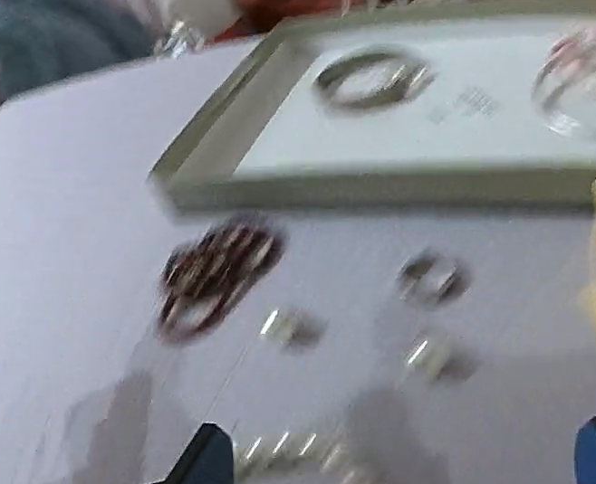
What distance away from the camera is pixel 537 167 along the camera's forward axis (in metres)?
0.195

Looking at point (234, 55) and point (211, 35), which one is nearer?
point (234, 55)

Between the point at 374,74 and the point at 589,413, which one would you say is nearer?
the point at 589,413

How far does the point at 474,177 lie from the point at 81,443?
7.53 inches

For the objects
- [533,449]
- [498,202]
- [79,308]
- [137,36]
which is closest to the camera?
[533,449]

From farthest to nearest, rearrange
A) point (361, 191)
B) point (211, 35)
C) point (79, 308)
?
point (211, 35) → point (79, 308) → point (361, 191)

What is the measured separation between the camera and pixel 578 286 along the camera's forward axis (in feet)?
0.595

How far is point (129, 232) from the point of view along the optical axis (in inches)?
11.99

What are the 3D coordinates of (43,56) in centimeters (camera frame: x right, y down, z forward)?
(-50.8, -36.0, 96.8)

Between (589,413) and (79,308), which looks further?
(79,308)

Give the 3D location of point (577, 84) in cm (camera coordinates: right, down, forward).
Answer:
(15.0, -9.0, 27.2)

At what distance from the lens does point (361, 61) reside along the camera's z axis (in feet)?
1.178

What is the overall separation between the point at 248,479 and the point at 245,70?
26.8cm

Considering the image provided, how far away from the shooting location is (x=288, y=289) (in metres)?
0.230

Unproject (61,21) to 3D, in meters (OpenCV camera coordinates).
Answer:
(-0.516, -0.464, 1.044)

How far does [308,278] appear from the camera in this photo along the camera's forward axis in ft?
0.757

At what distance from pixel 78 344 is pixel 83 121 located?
283 mm

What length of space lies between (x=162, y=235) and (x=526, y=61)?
0.231 m

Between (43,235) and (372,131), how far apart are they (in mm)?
219

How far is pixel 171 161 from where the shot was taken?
29.6cm

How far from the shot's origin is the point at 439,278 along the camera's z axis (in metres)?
0.206

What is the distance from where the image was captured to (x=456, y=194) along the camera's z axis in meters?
0.220

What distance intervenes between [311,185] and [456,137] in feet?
0.263
